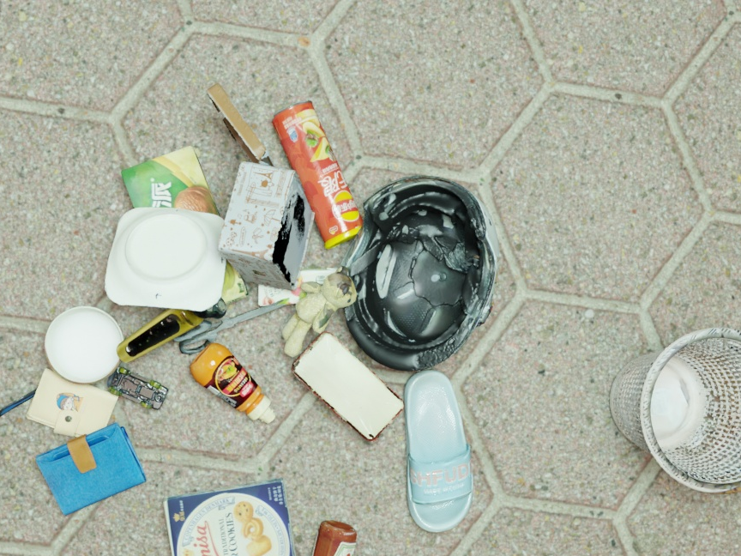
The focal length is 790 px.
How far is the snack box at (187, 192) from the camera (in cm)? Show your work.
Edges: (171, 152), (228, 304)
Physical span across the line of sight ~ 24.2 cm
Span in the image = sqrt((228 - 171)**2 + (304 - 152)**2) = 162 px
Depth = focal length * physical span / span in the image = 790 * 24.2 / 162 = 118.0 cm
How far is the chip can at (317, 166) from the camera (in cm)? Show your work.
Edges: (290, 107), (347, 241)
Physical span across the line of sight ~ 21.9 cm
Span in the image = sqrt((347 - 290)**2 + (241 - 107)**2) = 146 px
Depth = focal length * physical span / span in the image = 790 * 21.9 / 146 = 118.5 cm
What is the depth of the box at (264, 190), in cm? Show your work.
Edges: (214, 85), (293, 288)
Physical span across the line of sight ~ 30.5 cm
Span in the image = sqrt((293 - 214)**2 + (288 - 85)**2) = 218 px
Depth = focal length * physical span / span in the image = 790 * 30.5 / 218 = 110.5 cm
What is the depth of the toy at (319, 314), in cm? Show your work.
Edges: (283, 351), (354, 283)
Physical span across the line of sight ~ 14.1 cm
Span in the image = sqrt((354 - 283)**2 + (351 - 283)**2) = 98 px
Depth = focal length * physical span / span in the image = 790 * 14.1 / 98 = 113.7 cm
